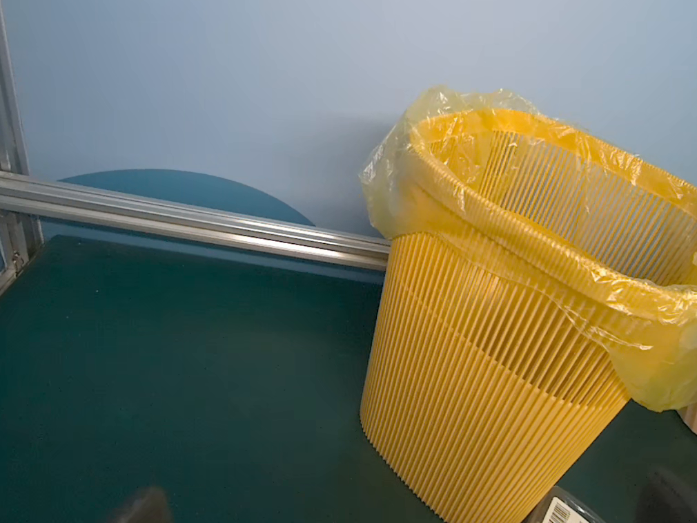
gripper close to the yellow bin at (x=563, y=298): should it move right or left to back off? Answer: left
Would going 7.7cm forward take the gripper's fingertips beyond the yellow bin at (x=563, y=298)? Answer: no
